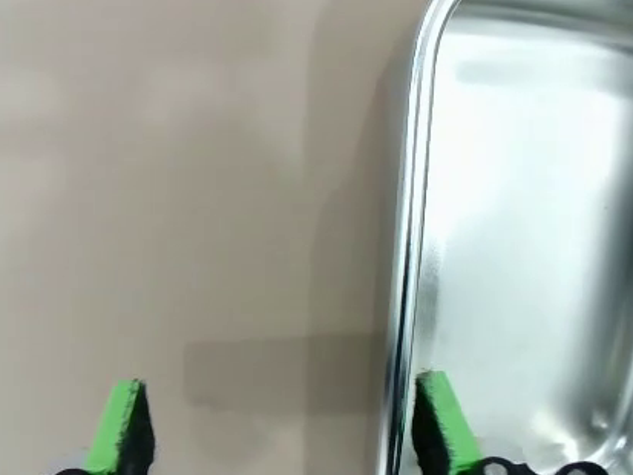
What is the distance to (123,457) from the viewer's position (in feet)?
0.346

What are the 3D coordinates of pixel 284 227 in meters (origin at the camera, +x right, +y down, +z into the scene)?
(-0.009, -0.003, 0.157)

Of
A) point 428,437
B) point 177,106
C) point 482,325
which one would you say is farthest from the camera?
point 482,325

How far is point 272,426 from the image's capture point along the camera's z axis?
176mm

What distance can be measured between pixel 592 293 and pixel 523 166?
5.4 centimetres

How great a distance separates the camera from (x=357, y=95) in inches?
5.85

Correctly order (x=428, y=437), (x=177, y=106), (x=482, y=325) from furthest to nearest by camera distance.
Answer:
(x=482, y=325)
(x=177, y=106)
(x=428, y=437)

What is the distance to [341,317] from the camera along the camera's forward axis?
167mm

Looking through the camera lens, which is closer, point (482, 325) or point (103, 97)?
point (103, 97)

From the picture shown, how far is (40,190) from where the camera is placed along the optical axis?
14.6 centimetres

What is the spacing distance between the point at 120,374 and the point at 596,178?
164 millimetres

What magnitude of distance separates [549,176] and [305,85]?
7.9cm

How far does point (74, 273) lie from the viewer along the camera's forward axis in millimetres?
154

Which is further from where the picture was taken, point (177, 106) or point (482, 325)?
point (482, 325)

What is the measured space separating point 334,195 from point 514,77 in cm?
6.3

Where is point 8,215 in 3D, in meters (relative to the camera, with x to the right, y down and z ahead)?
(-0.090, -0.007, 0.147)

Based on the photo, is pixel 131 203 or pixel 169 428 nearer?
pixel 131 203

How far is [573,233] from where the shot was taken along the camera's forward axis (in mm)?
167

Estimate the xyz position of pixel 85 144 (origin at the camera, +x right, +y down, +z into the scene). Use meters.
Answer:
(-0.064, -0.026, 0.144)

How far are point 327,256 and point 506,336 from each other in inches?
2.62

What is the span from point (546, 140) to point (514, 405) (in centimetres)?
9.3

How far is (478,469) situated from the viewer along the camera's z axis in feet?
0.330

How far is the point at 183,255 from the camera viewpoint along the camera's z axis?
15.6cm
